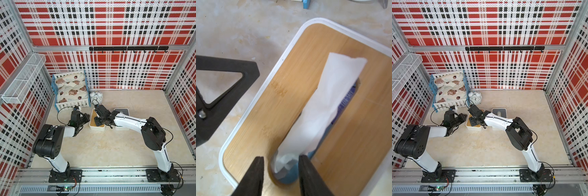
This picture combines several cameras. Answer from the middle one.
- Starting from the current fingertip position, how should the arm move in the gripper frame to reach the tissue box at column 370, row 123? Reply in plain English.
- Roughly 3.0 in to the right, 1.1 in up and 0.6 in forward.
